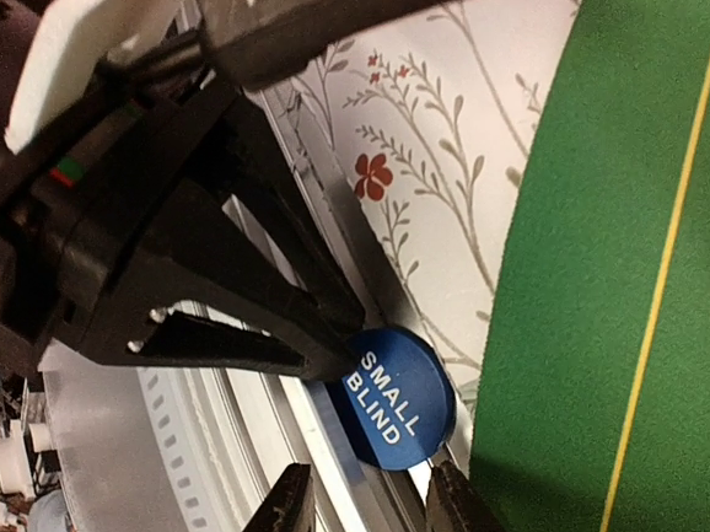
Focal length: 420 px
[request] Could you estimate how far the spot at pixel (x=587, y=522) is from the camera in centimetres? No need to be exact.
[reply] I'd say 7cm.
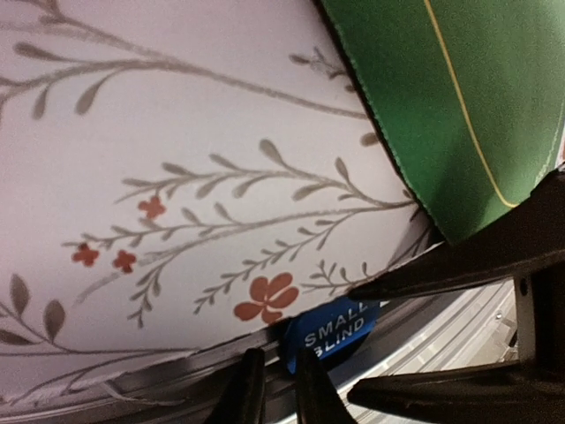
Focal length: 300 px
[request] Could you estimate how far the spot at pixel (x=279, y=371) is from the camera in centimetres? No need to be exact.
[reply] I'd say 8cm.
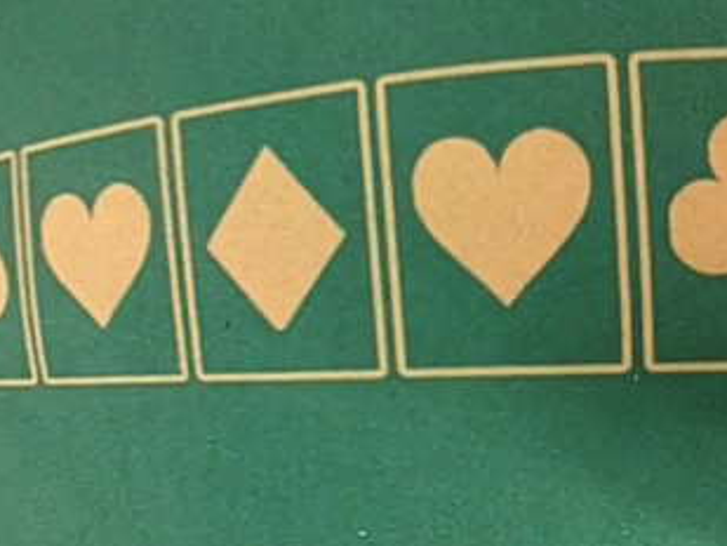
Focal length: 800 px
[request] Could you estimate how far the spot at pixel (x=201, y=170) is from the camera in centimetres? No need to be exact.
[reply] I'd say 16cm.
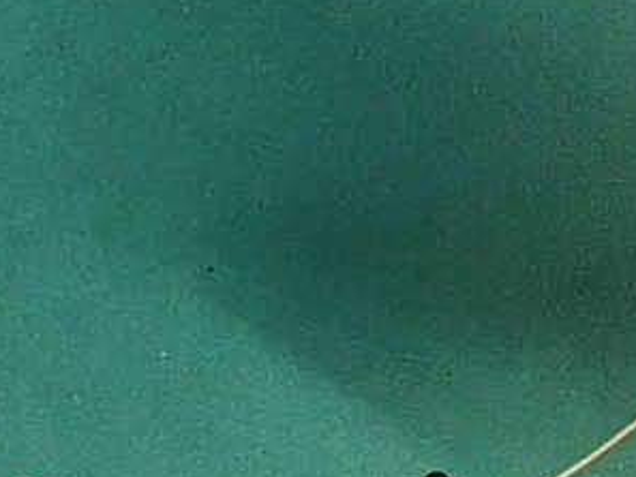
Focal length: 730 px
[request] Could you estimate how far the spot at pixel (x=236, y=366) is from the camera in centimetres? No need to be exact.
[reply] I'd say 14cm.
